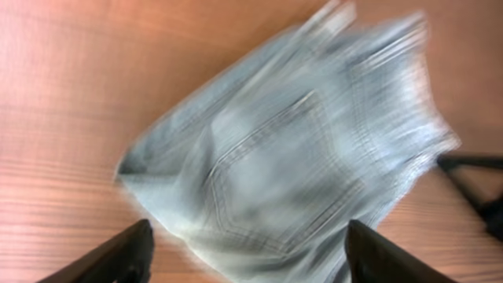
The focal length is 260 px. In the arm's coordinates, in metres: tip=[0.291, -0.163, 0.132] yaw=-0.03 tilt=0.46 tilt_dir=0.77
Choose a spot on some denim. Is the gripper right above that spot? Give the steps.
Denim: at (294, 148)
Going straight down, the gripper lands at: (198, 158)
Gap right in the picture ≈ 0.098 m
Gap up in the picture ≈ 0.005 m
Picture right, in the arm's axes = (cos(yaw), sin(yaw)) = (cos(-0.03), sin(-0.03)) = (1.000, -0.030)
Picture up, in the arm's axes = (-sin(yaw), cos(yaw)) = (0.030, 1.000)
Move = gap right · picture right + gap up · picture up = 0.098 · (1.000, -0.030) + 0.005 · (0.030, 1.000) = (0.098, 0.002) m
Target = tip + move = (0.291, -0.163) + (0.098, 0.002) = (0.389, -0.161) m
Distance to move = √(0.098² + 0.002²) = 0.098 m
Lined up (within 0.02 m)? 0.098 ≥ 0.02, so no
